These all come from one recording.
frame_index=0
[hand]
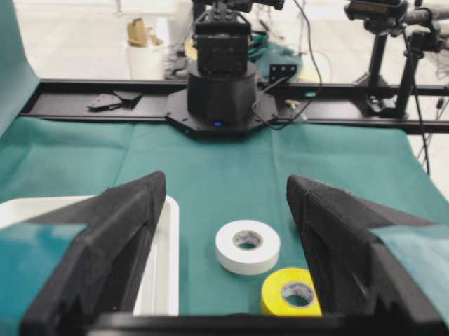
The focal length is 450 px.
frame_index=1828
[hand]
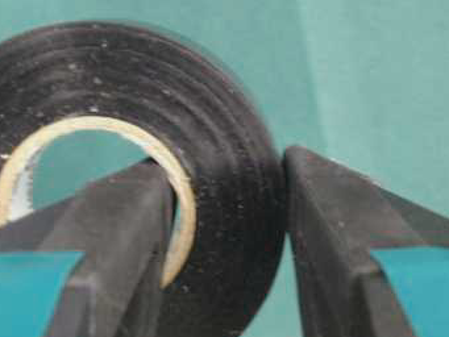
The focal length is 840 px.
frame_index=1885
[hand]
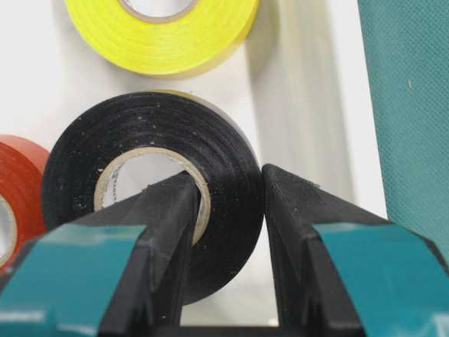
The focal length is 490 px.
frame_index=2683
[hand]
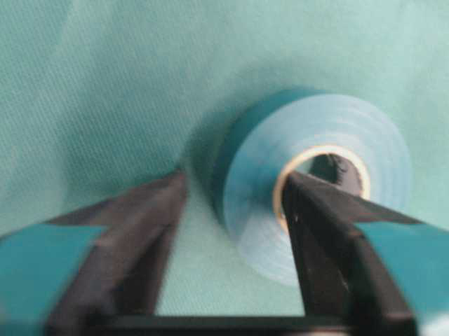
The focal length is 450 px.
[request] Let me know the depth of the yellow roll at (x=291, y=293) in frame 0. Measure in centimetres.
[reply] Somewhere near 47.8 cm.
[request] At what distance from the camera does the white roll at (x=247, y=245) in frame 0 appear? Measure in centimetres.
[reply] Close to 55.6 cm.
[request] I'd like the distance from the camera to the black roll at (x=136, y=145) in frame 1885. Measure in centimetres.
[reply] Maybe 13.6 cm.
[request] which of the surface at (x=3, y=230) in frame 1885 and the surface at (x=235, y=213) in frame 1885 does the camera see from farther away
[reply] My answer is the surface at (x=3, y=230) in frame 1885.
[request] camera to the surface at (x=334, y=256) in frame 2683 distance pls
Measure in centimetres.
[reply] Around 9.5 cm.
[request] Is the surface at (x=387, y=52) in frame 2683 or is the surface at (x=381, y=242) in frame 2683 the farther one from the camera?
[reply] The surface at (x=387, y=52) in frame 2683, it's more distant.
